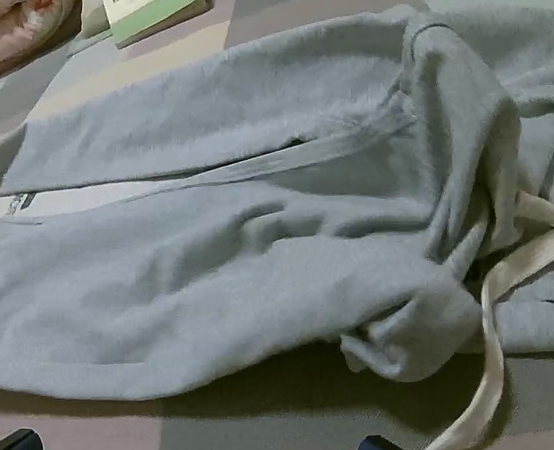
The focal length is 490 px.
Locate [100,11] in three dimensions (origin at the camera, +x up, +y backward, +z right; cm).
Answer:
(42.6, -84.0, -31.5)

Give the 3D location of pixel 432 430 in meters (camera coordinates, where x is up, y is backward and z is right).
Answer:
(-0.085, -0.191, 0.070)

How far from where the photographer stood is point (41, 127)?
50.0 cm

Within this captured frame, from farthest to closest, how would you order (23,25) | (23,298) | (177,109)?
1. (23,25)
2. (177,109)
3. (23,298)

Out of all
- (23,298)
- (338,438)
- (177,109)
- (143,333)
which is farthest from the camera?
(177,109)

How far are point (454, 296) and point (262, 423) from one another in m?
0.107

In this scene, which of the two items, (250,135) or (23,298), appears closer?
(23,298)

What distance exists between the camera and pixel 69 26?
39.33 inches

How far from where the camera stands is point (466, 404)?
19.5 cm

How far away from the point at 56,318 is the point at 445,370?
8.93 inches

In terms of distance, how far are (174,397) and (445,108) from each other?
0.650 ft

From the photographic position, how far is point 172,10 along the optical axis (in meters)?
0.732

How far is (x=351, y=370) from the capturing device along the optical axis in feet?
0.728

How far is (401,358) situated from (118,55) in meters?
0.693

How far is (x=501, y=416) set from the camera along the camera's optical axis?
186mm

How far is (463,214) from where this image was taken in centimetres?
20.8

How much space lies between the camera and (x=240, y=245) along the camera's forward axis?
0.901 ft

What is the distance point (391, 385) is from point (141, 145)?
0.325m

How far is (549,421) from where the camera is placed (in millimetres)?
176

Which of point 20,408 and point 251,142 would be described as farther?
point 251,142

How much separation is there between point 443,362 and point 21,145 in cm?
50.3

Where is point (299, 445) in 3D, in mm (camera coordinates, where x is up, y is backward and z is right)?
(-98, -206, 12)

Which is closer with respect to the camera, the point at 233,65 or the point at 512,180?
the point at 512,180
